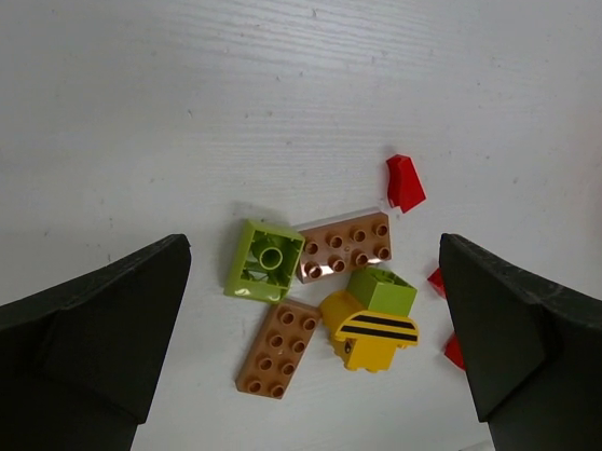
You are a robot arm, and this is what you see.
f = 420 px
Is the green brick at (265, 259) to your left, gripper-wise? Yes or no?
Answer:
Yes.
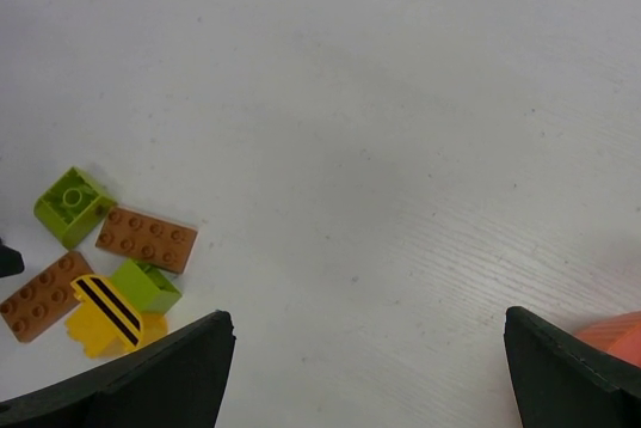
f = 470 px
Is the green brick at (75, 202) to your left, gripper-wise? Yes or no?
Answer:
Yes.
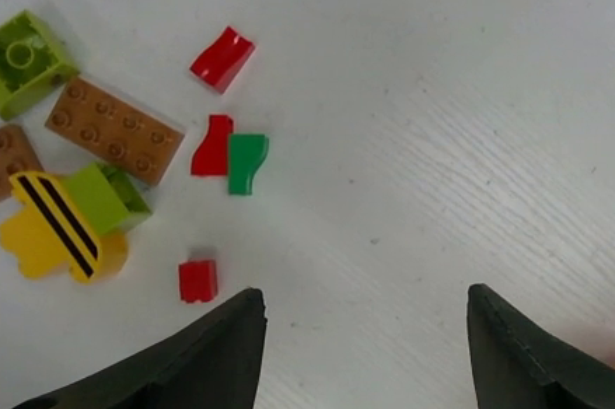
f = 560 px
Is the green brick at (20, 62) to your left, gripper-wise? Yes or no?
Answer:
Yes.
